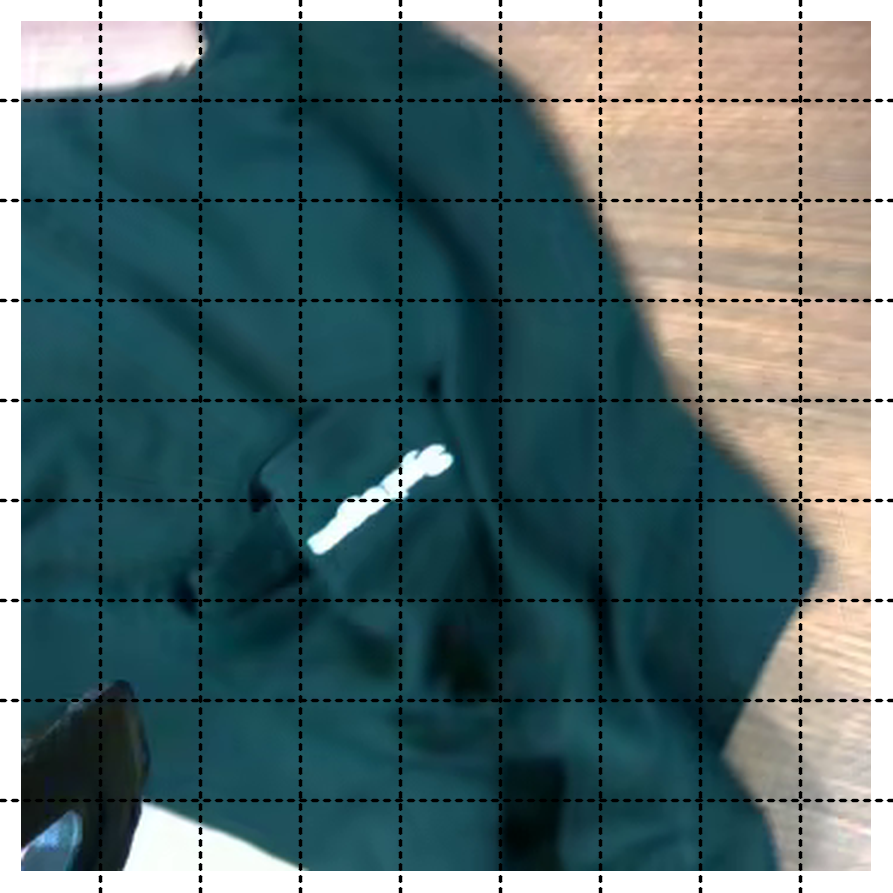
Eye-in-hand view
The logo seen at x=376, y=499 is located 19.6 centimeters from the end effector's fingertips.
